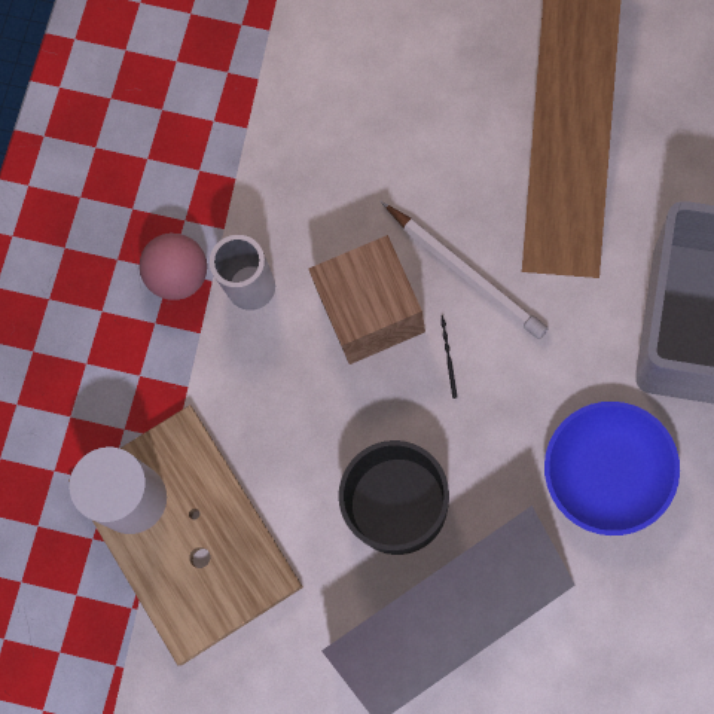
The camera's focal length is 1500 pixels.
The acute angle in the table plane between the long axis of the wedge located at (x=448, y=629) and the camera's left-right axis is 33°.
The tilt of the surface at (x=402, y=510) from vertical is 90°.
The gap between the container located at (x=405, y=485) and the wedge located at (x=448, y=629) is 2cm.
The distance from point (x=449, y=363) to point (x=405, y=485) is 8cm.
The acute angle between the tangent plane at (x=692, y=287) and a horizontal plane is 0°.
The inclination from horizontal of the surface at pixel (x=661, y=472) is 46°.
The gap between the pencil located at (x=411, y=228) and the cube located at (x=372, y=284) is 2cm.
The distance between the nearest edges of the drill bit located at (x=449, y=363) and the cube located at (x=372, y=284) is 1cm.
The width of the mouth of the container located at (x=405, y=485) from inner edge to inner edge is 6cm.
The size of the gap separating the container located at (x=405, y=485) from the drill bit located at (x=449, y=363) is 4cm.
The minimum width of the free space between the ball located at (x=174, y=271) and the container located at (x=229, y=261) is 1cm.
